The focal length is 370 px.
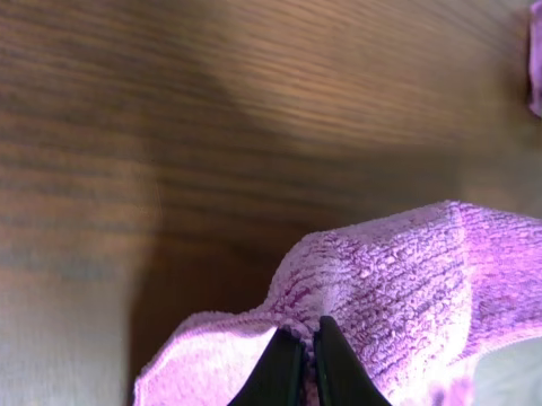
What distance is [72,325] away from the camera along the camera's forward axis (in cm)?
17.1

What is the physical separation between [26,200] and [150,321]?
78 millimetres

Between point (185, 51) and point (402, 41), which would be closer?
point (185, 51)

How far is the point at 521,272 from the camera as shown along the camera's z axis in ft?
0.637

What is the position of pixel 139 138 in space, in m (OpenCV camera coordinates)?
(-0.064, -0.032, 0.186)

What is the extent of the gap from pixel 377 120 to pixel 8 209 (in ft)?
0.751

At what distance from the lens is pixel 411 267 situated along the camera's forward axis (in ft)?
0.492

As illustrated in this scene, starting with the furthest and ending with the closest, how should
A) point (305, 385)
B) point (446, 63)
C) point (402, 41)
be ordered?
point (446, 63) → point (402, 41) → point (305, 385)

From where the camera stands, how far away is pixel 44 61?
0.168 metres

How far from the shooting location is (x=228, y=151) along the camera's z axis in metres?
0.210

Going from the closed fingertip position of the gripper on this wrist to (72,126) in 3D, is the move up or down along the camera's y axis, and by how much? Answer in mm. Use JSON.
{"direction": "up", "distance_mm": 68}

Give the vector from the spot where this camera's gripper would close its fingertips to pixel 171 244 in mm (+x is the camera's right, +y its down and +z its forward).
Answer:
(-58, -13, 98)

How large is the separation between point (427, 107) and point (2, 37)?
0.283m

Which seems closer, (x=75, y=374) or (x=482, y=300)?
(x=75, y=374)

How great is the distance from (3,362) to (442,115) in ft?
1.098

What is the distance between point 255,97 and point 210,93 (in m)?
0.028

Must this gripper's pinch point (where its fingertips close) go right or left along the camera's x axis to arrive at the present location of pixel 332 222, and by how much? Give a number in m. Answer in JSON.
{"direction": "right", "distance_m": 0.035}

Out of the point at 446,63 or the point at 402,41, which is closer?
the point at 402,41

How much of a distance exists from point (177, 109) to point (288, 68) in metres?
0.078

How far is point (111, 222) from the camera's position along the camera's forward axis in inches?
7.07

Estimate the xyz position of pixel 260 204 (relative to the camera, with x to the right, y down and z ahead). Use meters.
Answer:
(-0.006, 0.001, 0.220)

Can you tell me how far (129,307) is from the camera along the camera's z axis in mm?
183

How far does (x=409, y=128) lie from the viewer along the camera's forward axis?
29.0cm

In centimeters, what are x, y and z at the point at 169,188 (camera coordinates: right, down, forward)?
(-5.1, -0.7, 19.3)

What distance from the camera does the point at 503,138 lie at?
1.202 feet

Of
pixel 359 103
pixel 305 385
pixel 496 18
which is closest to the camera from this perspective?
pixel 305 385

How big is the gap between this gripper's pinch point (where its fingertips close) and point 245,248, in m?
0.122
